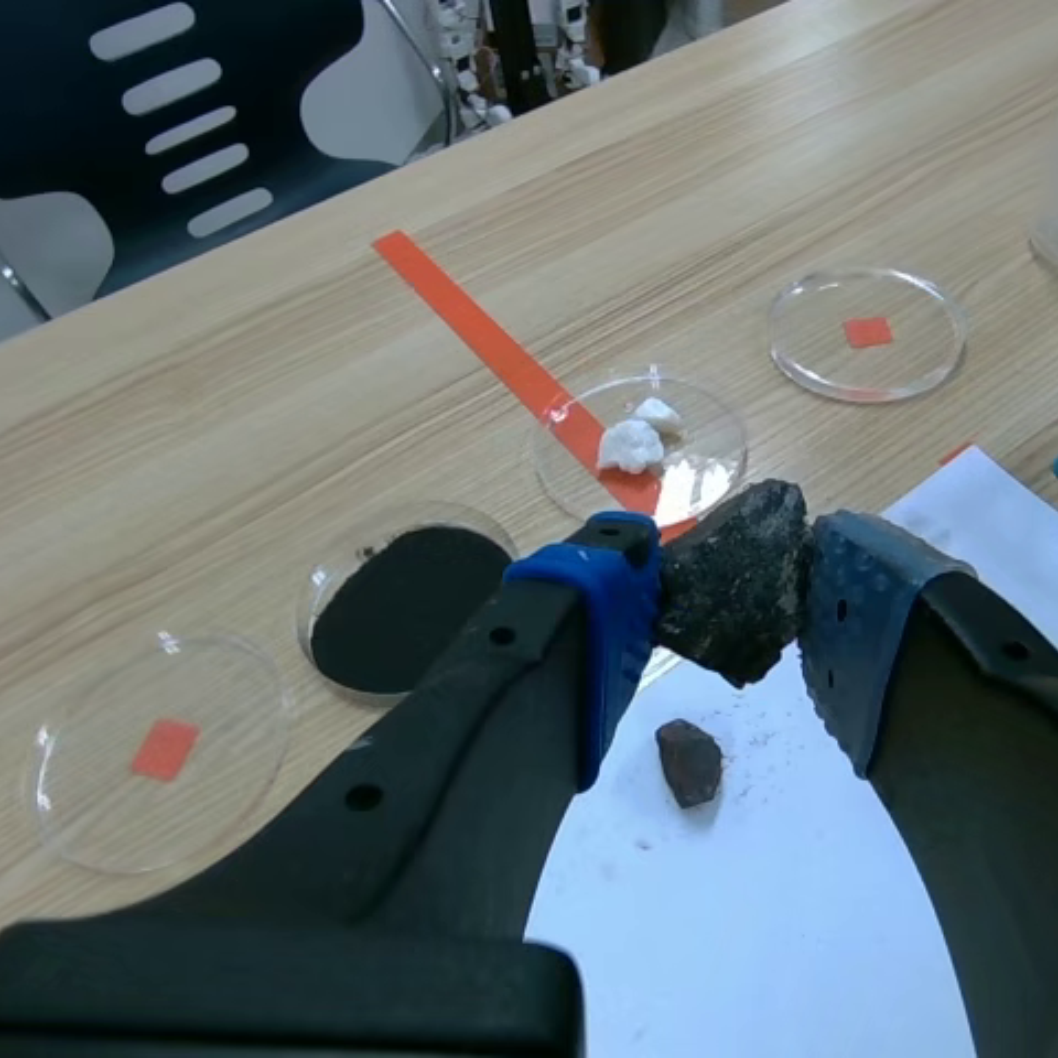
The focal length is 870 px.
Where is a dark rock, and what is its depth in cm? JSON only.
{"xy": [737, 571], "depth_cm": 14.7}
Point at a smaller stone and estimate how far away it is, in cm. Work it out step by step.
Location: (693, 761)
Edge pixels: (671, 721), (709, 798)
Size in the image = sqrt((709 - 671)**2 + (798 - 721)**2) = 86 px
Physical size ~ 2.7 cm
Distance from the camera = focal length * physical size / size in the image = 870 * 2.7 / 86 = 27.3 cm
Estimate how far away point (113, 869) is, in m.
0.282
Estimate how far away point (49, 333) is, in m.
0.461
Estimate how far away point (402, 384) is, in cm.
41.3
